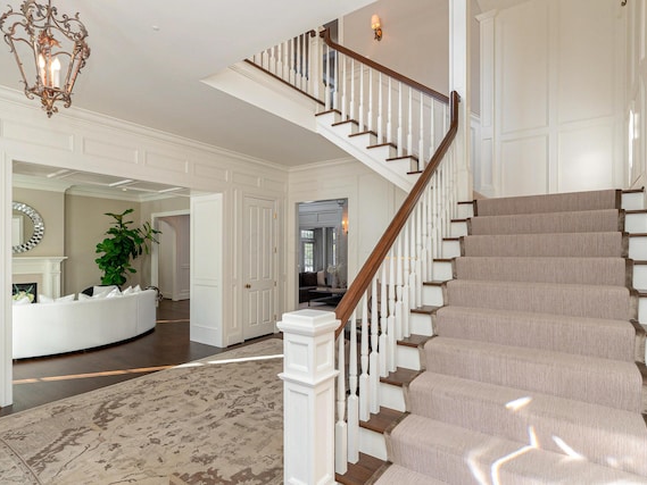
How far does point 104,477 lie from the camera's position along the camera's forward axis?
222cm

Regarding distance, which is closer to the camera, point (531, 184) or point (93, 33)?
point (93, 33)

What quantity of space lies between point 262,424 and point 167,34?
9.63 feet

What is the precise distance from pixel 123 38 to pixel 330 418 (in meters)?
2.83

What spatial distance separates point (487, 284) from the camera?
248 centimetres

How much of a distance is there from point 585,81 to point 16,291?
29.5 ft

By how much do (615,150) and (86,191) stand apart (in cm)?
908

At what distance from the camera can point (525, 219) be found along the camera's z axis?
2969mm

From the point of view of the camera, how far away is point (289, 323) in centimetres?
163

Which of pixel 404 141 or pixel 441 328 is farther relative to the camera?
pixel 404 141

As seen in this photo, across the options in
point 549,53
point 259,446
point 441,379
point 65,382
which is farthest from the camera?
point 549,53

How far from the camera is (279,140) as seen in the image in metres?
4.96

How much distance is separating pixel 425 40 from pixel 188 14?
414cm

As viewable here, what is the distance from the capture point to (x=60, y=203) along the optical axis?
751cm

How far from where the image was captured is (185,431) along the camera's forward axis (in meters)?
2.79

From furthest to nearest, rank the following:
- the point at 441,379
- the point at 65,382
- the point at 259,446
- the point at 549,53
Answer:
the point at 549,53
the point at 65,382
the point at 259,446
the point at 441,379

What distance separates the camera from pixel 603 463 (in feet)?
5.01

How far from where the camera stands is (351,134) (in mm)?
4428

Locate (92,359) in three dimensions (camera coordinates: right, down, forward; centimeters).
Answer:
(-287, 145, 465)

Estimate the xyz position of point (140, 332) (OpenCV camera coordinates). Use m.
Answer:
(-2.85, 1.40, 5.85)

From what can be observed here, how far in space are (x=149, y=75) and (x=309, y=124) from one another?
188cm

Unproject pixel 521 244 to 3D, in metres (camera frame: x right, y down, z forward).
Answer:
(1.43, 0.02, 2.77)

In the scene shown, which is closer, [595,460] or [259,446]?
[595,460]
